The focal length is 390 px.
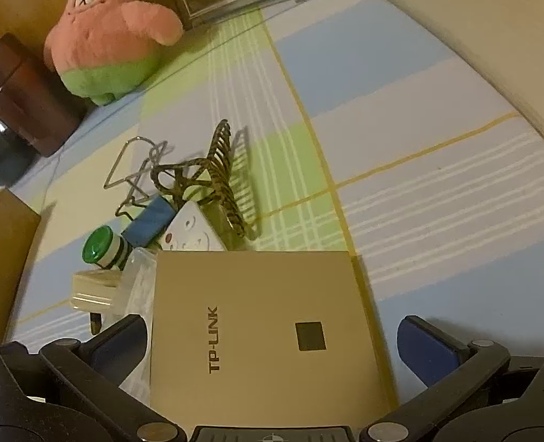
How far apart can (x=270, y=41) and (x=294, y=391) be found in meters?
0.350

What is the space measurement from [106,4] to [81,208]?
26.4 cm

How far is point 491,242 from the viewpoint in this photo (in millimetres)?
159

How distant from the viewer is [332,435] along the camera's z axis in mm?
57

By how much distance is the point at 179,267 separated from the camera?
14.4cm

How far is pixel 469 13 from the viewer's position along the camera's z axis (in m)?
0.191

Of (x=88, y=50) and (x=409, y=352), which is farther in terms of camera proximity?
(x=88, y=50)

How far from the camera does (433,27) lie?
26.1 cm

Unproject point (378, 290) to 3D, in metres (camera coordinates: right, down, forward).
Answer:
(0.049, 0.032, 0.175)

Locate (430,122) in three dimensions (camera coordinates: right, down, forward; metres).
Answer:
(0.094, -0.059, 0.215)

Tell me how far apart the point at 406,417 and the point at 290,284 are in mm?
94

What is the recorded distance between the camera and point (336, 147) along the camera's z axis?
0.792 feet

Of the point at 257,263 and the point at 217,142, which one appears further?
the point at 217,142

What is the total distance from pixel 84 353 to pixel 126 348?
19mm

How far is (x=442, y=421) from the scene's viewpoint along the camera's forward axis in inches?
2.37

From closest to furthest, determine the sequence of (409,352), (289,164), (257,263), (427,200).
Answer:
(409,352)
(257,263)
(427,200)
(289,164)

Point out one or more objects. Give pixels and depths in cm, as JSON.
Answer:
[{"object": "TP-Link box", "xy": [258, 329], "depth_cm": 13.6}]

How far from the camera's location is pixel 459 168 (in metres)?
0.189
